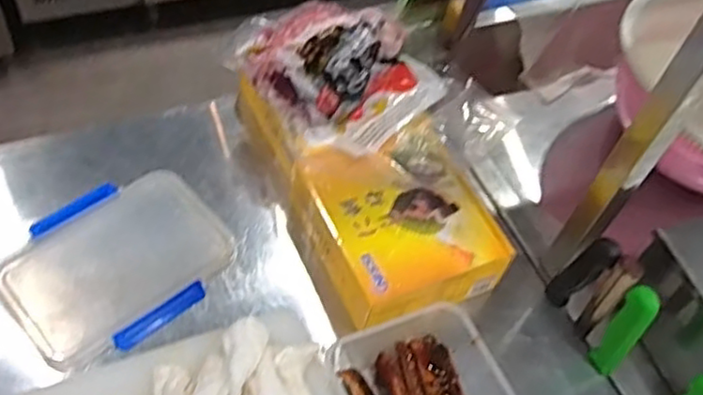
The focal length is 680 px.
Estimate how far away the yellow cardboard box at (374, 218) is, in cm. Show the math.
Edges: (241, 76), (395, 317)
True span ≈ 35.4 cm
Apparent span = √((395 − 241)² + (317 − 76)²) = 286 px
Depth = focal length × true span ÷ apparent span = 680 × 35.4 ÷ 286 = 84.2 cm
